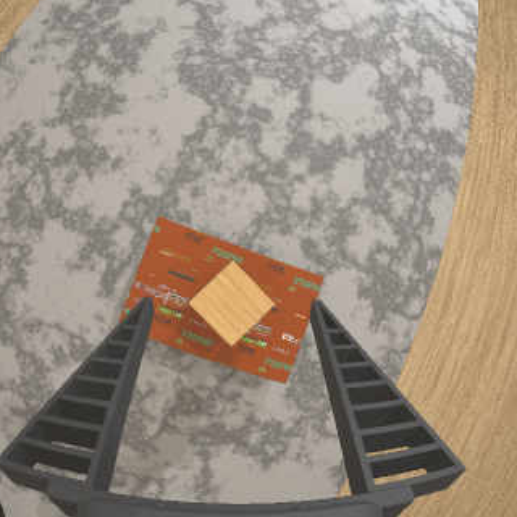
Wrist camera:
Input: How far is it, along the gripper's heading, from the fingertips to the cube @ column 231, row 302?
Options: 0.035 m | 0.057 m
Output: 0.035 m
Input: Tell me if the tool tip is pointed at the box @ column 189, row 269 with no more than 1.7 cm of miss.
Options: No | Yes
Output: No
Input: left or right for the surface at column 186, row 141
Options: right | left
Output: left
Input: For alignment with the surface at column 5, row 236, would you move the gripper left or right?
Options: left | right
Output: left
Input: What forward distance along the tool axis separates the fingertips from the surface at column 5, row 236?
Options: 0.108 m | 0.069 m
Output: 0.108 m
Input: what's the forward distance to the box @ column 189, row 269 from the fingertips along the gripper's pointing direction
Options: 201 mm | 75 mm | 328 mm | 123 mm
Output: 75 mm
